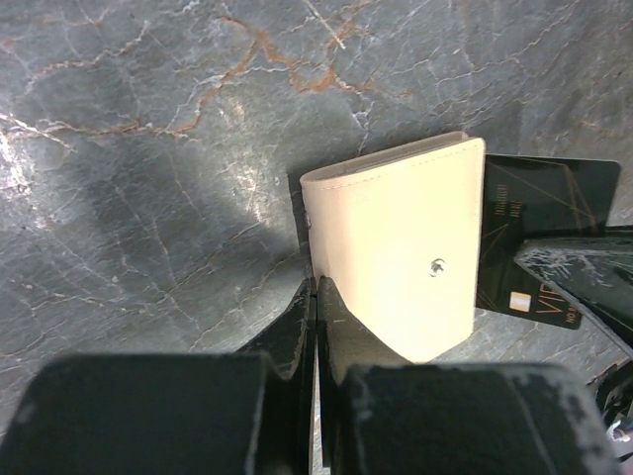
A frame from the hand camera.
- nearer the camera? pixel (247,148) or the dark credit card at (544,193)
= pixel (247,148)
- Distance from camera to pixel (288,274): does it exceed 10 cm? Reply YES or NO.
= YES.
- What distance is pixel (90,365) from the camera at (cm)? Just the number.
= 3.3
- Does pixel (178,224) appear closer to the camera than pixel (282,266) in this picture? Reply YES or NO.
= YES.
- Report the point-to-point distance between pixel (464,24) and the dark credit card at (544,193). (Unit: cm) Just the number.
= 7.4
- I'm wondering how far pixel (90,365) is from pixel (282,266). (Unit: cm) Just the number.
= 11.8
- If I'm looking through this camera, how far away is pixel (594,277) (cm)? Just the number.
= 15.6
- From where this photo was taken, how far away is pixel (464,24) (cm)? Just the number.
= 15.1
